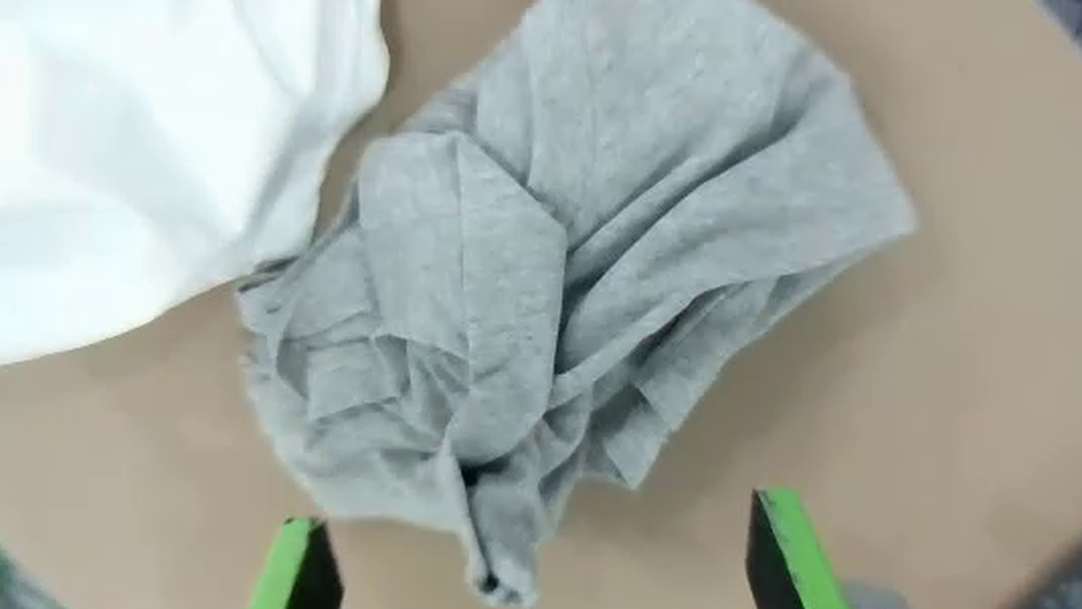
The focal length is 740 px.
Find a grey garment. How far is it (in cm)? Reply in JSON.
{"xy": [549, 259], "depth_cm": 22.6}
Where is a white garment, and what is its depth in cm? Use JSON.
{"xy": [158, 47], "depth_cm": 16.8}
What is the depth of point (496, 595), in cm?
23.7
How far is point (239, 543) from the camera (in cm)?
34.3
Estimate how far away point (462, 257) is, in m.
0.226
